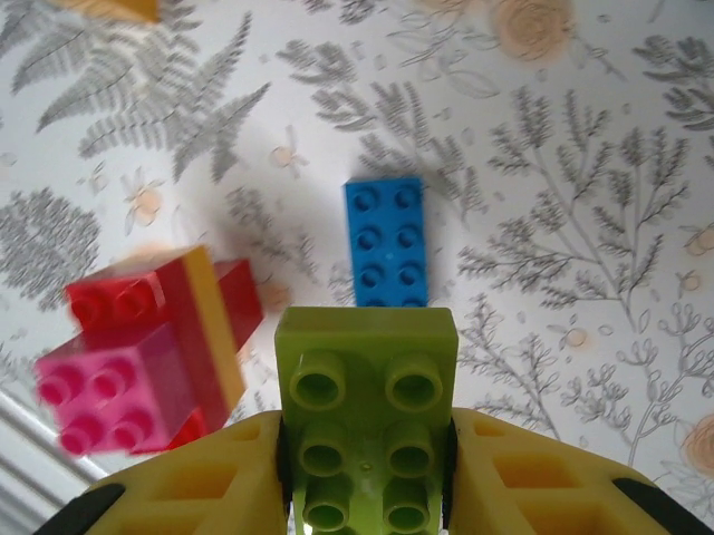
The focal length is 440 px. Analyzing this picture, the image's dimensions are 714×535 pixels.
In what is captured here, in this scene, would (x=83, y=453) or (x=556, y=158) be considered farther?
(x=556, y=158)

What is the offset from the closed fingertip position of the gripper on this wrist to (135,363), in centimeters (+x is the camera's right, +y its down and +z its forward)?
(-6.2, -0.9, 2.4)

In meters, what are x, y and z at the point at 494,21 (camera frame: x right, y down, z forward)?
(0.054, -0.098, 0.172)

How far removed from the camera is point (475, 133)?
0.18 meters

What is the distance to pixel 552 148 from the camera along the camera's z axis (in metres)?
0.18

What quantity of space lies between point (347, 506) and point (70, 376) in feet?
0.28

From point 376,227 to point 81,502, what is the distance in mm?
136

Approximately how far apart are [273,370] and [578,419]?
6.12 inches

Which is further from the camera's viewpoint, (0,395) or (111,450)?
(0,395)

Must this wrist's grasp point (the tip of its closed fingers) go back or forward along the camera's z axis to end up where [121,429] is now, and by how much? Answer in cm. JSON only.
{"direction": "forward", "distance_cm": 2.6}

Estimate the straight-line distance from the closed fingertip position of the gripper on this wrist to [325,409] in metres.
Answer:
0.02

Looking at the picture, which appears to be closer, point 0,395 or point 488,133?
point 488,133

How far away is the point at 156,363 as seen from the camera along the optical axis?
0.406 ft

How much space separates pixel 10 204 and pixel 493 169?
0.751 ft

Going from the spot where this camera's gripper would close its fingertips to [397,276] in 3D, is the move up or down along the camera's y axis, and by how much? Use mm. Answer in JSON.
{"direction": "up", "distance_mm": 32}

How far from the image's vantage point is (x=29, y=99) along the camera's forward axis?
0.20 meters

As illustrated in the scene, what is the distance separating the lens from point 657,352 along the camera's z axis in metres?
0.20

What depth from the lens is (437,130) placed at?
0.607ft

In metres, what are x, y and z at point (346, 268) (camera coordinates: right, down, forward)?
(-0.007, 0.000, 0.205)

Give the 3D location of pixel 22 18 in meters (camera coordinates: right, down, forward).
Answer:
(-0.145, -0.107, 0.186)

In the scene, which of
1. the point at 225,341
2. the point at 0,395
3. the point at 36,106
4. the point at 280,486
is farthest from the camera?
the point at 0,395

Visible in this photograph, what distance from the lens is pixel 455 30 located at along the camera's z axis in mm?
174

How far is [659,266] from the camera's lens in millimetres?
193

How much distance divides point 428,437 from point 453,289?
0.13 metres

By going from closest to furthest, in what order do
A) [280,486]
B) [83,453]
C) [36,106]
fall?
[280,486]
[83,453]
[36,106]

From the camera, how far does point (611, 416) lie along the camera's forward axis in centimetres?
21.5

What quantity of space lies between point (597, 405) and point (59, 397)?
224mm
